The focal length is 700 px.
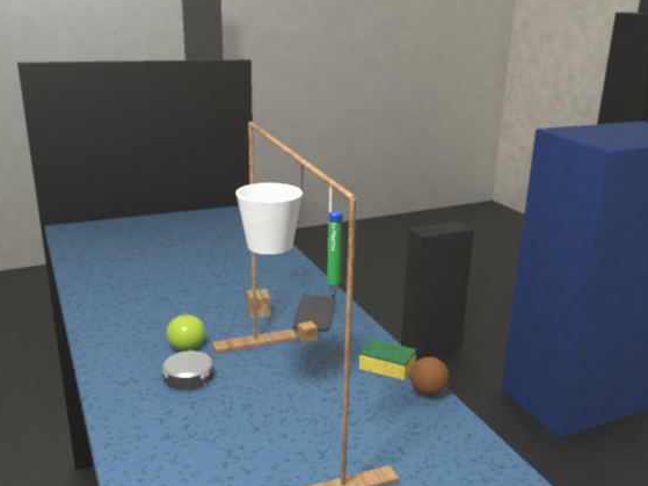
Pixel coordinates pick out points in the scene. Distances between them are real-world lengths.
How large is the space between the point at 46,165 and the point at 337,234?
127.9cm

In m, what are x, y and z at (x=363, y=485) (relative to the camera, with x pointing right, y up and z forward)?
(0.054, -0.335, 0.958)

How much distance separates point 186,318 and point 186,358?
103 mm

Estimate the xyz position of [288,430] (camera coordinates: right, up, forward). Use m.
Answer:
(-0.056, -0.294, 1.094)

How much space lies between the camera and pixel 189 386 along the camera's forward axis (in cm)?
118.9

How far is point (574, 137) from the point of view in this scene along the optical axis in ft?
7.247

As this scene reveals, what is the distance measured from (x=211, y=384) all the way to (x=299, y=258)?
60.5 centimetres

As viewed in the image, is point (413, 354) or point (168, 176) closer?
point (413, 354)

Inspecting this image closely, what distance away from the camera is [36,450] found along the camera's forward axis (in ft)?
7.652

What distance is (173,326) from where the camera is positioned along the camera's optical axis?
4.263 feet

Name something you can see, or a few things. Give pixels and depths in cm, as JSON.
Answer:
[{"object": "can", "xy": [188, 371], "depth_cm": 119.0}, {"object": "ball", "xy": [429, 376], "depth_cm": 115.2}, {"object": "marker", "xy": [334, 251], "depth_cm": 89.5}, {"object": "cup", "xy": [269, 217], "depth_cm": 95.3}]

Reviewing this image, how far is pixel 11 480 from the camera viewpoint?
7.198 feet

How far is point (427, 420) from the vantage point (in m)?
1.122

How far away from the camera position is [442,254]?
2.798 metres

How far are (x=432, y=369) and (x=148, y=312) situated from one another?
0.633 metres

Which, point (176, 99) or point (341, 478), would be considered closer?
point (341, 478)

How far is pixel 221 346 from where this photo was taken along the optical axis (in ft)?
4.329
